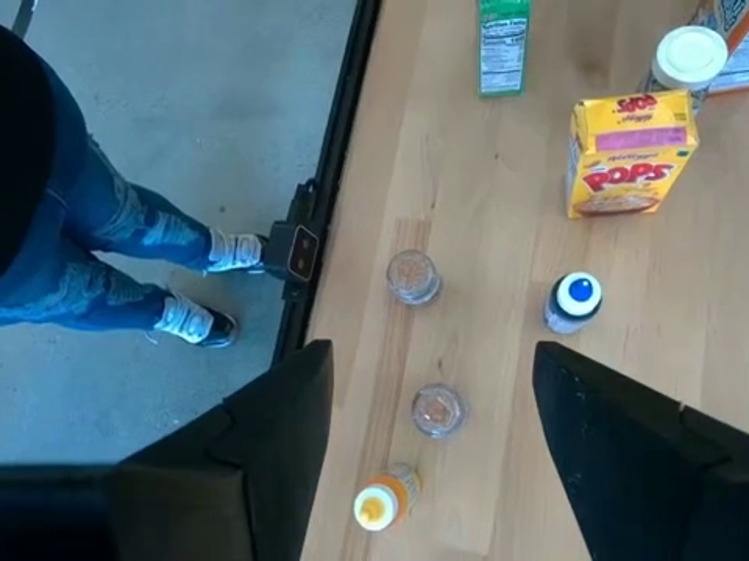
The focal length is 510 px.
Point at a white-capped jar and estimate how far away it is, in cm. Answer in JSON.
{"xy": [693, 49], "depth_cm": 34.6}
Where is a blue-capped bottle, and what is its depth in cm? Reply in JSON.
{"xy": [575, 295], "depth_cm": 33.3}
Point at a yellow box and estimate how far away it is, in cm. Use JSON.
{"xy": [634, 131], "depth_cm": 32.3}
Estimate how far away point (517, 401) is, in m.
0.420
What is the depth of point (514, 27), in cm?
39.0
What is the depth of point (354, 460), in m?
0.436
